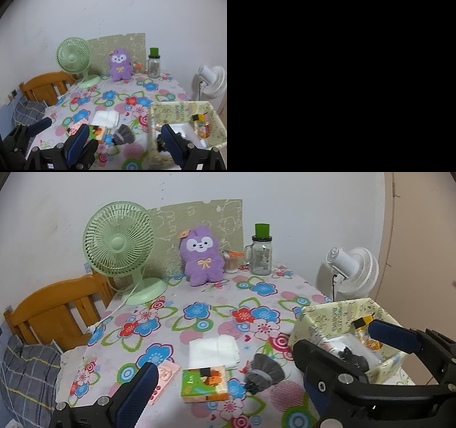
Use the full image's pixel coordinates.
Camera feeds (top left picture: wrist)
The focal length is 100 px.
Q: Is the breadth of the purple plush seen at column 120, row 63 smaller than 0.097 m? Reply YES or NO.
A: NO
Q: Which one is closer up, the yellow patterned box seen at column 177, row 110 or the purple plush seen at column 120, row 63?
A: yellow patterned box
Q: Estimate depth: the folded white cloth seen at column 107, row 118. In meters, please.
A: 0.329
Q: distance from camera to the green-and-orange tissue pack seen at column 96, row 132, in meters?
A: 0.277
